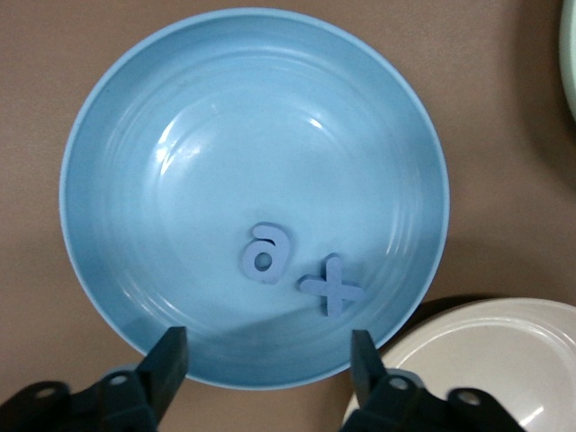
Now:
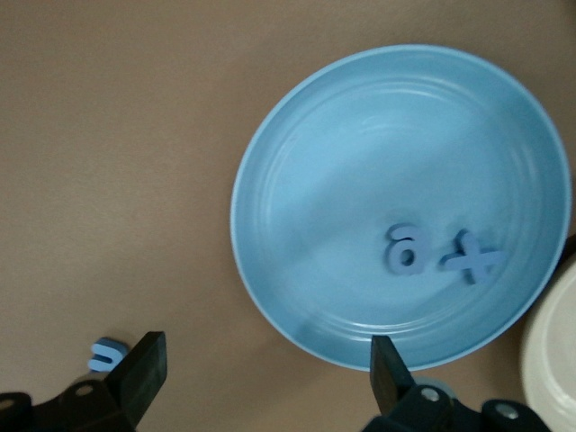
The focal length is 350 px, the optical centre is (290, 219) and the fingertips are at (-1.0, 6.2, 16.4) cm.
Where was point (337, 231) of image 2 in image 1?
[199, 208]
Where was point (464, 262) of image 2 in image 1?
[323, 288]
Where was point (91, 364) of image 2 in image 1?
out of view
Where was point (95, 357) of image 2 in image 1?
out of view
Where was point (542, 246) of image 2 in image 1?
[402, 297]
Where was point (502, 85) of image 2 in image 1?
[409, 106]
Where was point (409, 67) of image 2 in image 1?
[322, 51]
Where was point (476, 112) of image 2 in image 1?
[380, 130]
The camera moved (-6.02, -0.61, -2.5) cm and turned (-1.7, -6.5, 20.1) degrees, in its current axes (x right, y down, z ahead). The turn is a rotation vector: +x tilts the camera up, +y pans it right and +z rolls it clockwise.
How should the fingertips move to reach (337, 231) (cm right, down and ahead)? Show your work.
Match in image 1: (199, 208)
Lens distortion: small
Without the rotation = (199, 208) rotated by (1.7, 6.5, -20.1) degrees = (239, 223)
Disparity in x = 239 - 337 = -98 px
Pixels from centre = 239 - 290 = -51 px
Depth = (focal length × move right - pixels from centre × move ahead) / disparity = (350 × (-6.02) - (-51) × (-2.5)) / (-98) = (-2107 - 127.5) / (-98) = -2234.5 / (-98) = 22.8 cm
Right of the camera = (x - centre x) × depth / focal length = (337 - 290) × 22.8 / 350 = 3.1 cm
Down from the camera = (y - centre y) × depth / focal length = (231 - 219) × 22.8 / 350 = 0.8 cm
From the fingertips = (right, down, depth) - fingertips = (3.1, 0.8, 22.8) - (-1.0, 6.2, 16.4) = (4.1, -5.4, 6.4) cm
Between the fingers? no
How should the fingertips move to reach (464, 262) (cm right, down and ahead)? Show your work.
Match in image 1: (323, 288)
Lens distortion: small
Without the rotation = (323, 288) rotated by (1.7, 6.5, -20.1) degrees = (383, 256)
Disparity in x = 383 - 464 = -81 px
Pixels from centre = 383 - 290 = 93 px
Depth = (focal length × move right - pixels from centre × move ahead) / disparity = (350 × (-6.02) - 93 × (-2.5)) / (-81) = (-2107 - (-232.5)) / (-81) = -1874.5 / (-81) = 23.1 cm
Right of the camera = (x - centre x) × depth / focal length = (464 - 290) × 23.1 / 350 = 11.5 cm
Down from the camera = (y - centre y) × depth / focal length = (262 - 219) × 23.1 / 350 = 2.8 cm
From the fingertips = (right, down, depth) - fingertips = (11.5, 2.8, 23.1) - (-1.0, 6.2, 16.4) = (12.5, -3.4, 6.7) cm
Between the fingers? no
